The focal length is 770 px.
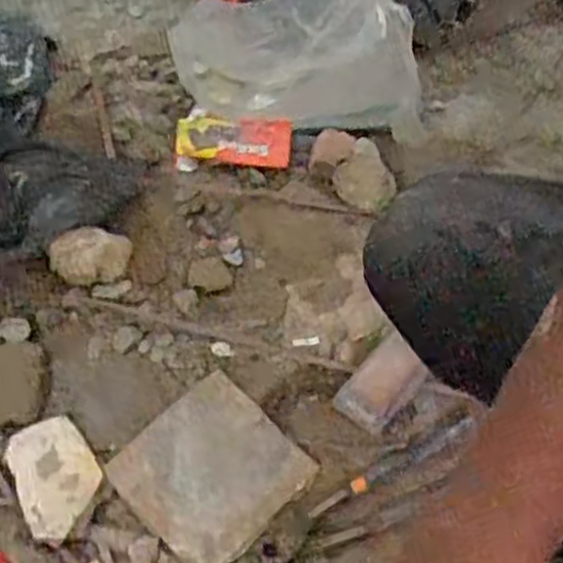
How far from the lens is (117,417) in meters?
0.715

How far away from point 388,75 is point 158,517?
51.2 centimetres

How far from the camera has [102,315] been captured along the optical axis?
0.766 m

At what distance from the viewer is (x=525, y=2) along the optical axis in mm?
1033

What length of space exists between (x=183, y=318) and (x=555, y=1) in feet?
2.137

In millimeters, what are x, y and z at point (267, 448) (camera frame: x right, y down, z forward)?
(-12, 150, 698)

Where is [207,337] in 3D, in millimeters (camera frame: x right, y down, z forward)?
(-72, 56, 766)

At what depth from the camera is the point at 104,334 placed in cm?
75.8

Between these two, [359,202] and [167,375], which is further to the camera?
[359,202]

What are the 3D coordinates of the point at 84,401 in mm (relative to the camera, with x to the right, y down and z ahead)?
(-180, 111, 726)

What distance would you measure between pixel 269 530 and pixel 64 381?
23.6 cm

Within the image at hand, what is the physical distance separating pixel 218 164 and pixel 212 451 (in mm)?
331

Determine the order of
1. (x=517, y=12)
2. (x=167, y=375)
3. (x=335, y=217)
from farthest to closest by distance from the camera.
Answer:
(x=517, y=12)
(x=335, y=217)
(x=167, y=375)

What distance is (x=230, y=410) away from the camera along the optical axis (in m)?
0.714

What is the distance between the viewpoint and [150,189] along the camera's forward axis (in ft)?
2.762

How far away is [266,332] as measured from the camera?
76.9 centimetres

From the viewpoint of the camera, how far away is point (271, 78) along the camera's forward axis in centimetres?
90.8

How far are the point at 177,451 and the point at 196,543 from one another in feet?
0.267

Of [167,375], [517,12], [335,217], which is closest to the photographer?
[167,375]

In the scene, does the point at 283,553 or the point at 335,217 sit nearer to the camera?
the point at 283,553

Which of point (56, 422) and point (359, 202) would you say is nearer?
point (56, 422)

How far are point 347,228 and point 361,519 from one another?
307mm

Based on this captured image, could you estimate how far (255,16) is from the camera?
3.050ft
